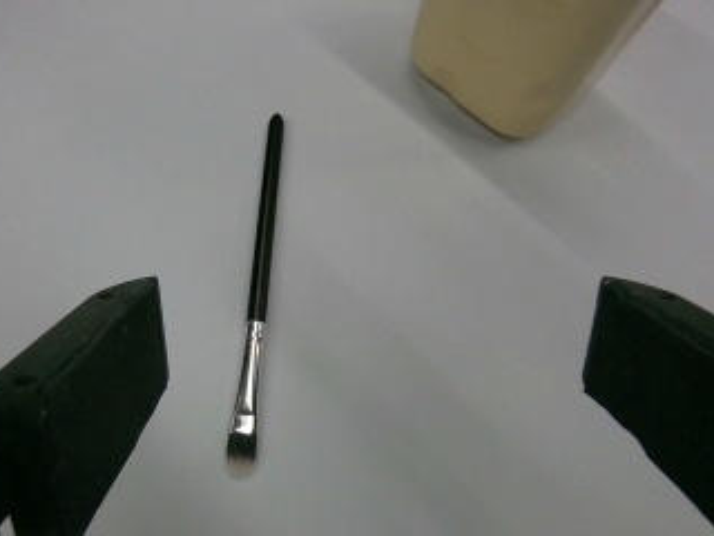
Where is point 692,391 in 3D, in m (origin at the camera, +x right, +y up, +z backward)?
(0.050, -0.018, -0.074)

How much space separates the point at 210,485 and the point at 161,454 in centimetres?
2.0

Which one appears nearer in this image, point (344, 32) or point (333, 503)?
point (333, 503)

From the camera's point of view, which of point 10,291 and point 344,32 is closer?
point 10,291

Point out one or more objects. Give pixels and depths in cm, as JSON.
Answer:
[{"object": "cup", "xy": [516, 56], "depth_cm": 20.0}, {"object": "little makeup brush", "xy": [259, 293], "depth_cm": 18.7}]

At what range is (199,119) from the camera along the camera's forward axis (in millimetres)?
221

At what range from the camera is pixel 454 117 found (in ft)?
0.803

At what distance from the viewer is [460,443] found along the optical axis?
179 millimetres

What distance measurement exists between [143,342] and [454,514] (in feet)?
0.431

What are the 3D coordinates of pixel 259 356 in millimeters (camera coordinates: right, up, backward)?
(-36, -33, -180)

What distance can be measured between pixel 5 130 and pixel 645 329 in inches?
9.68

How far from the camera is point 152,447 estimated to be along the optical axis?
0.161m

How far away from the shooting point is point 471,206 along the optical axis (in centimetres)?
22.3

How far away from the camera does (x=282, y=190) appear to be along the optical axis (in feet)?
0.694

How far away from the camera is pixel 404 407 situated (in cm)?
18.1

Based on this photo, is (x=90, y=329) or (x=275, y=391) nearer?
(x=90, y=329)

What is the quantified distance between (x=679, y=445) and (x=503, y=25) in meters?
0.172

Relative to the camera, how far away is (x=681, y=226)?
0.237m
